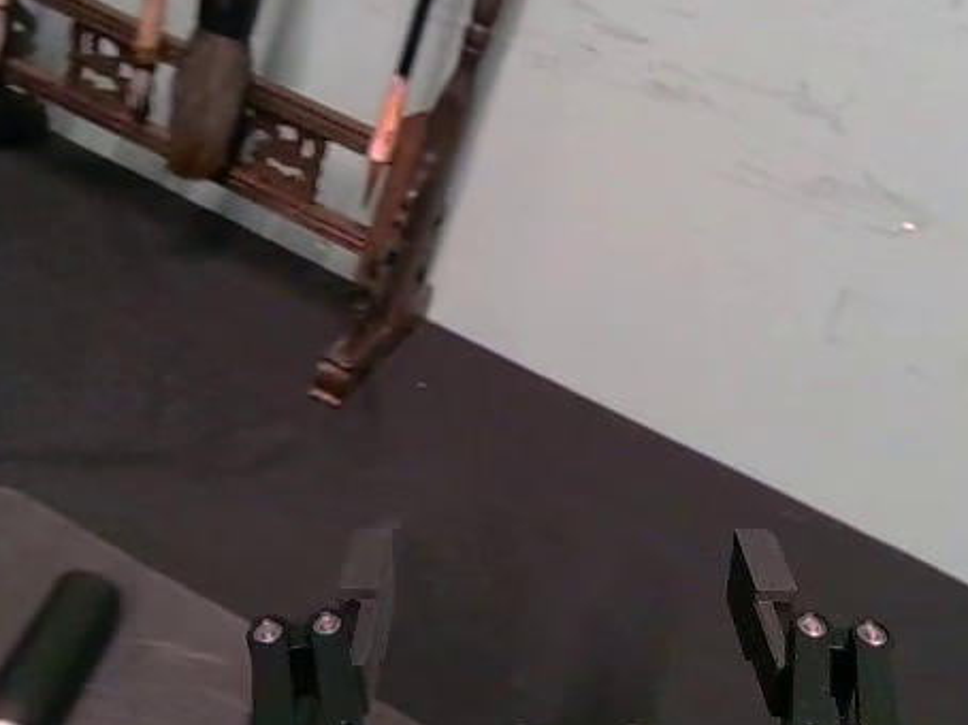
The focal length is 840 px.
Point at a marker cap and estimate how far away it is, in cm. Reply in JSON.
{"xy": [28, 685], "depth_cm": 20.4}
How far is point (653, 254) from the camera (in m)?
0.405
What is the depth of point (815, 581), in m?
0.371
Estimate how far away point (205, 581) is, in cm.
26.9
